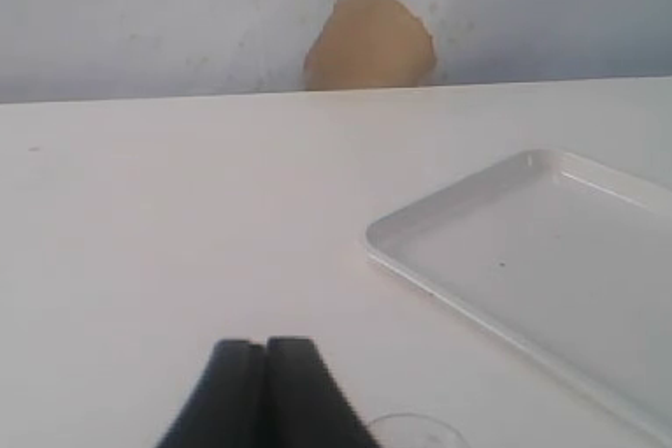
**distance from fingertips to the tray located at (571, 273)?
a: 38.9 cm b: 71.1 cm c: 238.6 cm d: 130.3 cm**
a

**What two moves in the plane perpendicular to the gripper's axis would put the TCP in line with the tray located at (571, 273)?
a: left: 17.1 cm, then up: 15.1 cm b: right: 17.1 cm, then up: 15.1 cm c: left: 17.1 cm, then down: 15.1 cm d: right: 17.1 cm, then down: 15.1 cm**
d

